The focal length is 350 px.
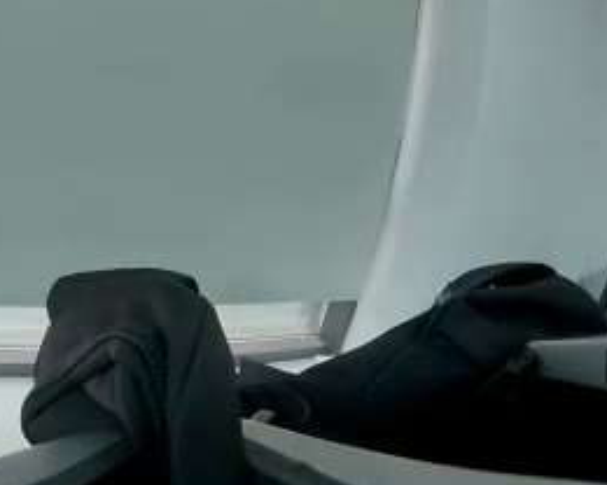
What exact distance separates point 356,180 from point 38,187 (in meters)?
0.79

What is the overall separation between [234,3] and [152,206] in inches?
18.55

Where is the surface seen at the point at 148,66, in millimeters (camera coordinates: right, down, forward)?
(-279, -352, 598)

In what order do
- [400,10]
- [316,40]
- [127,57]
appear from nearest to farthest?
1. [127,57]
2. [316,40]
3. [400,10]

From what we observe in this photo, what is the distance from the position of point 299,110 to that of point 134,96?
15.28 inches

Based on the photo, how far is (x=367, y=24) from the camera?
0.87 meters

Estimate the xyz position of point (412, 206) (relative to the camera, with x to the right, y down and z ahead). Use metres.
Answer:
(0.314, -0.103, 1.066)

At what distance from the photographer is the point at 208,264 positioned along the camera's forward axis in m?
0.82

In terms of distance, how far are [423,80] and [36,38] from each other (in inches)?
38.88

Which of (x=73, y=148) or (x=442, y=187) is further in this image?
(x=442, y=187)

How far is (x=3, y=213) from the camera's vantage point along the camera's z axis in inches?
20.02

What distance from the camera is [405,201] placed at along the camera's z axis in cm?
108.2

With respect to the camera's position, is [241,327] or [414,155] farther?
[241,327]

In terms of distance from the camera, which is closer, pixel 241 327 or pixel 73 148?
pixel 73 148

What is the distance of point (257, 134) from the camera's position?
785 millimetres

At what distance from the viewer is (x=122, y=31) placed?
0.55 m

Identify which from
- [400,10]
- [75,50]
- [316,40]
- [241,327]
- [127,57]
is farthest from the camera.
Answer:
[241,327]

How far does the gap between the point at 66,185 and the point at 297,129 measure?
21.28 inches

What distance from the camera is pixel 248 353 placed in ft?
3.68

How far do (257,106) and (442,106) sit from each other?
20.99 inches

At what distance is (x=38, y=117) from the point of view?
502 mm

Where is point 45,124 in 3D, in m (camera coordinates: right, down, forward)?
(-0.459, -0.231, 0.513)

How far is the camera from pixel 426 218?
1034 mm
